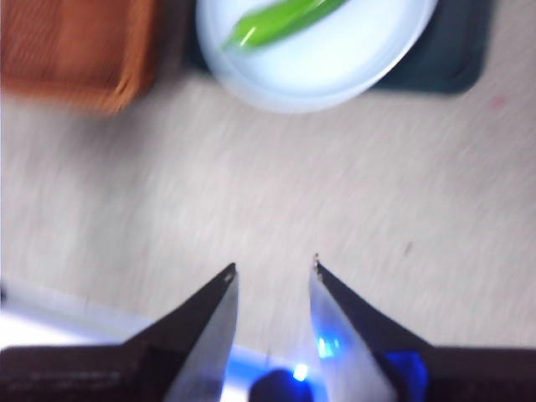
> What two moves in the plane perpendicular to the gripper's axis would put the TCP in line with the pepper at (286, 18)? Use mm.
Right by 9 mm, up by 98 mm.
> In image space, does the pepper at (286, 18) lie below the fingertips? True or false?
False.
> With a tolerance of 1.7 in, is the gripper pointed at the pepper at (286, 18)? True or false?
False.
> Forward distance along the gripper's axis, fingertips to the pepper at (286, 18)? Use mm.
Roughly 242 mm.
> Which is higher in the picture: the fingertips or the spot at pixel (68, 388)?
The fingertips.
